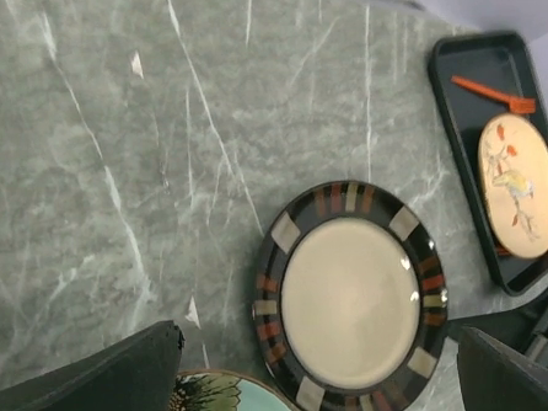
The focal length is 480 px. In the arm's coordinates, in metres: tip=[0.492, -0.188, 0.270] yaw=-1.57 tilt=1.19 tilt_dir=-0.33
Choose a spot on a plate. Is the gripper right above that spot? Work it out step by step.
Plate: pixel (352, 307)
Spot straight below the gripper: (110, 353)
Error right in the picture ≈ 0.211 m
Error up in the picture ≈ 0.051 m
Picture right, in the arm's axes = (cos(yaw), sin(yaw)) = (cos(-1.57), sin(-1.57)) = (0.001, -1.000)
Picture up, in the arm's axes = (-sin(yaw), cos(yaw)) = (1.000, 0.001)
Move = error right × picture right + error up × picture up = 0.211 × (0.001, -1.000) + 0.051 × (1.000, 0.001) = (0.051, -0.211) m
New position = tip + move = (0.492, -0.188) + (0.051, -0.211) = (0.543, -0.399) m
Length of the move = √(0.051² + (-0.211)²) = 0.217 m
Lined up (within 0.02 m)? 0.217 ≥ 0.02, so no
